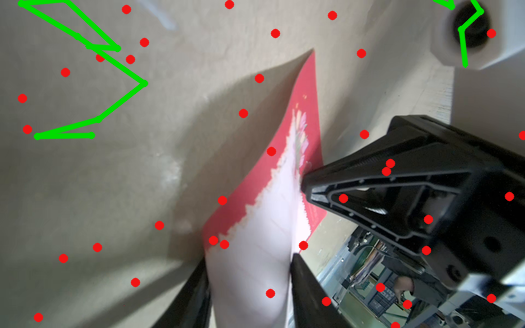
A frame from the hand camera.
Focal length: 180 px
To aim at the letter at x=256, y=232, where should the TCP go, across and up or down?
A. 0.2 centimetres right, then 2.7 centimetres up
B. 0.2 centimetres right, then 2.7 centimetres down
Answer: A
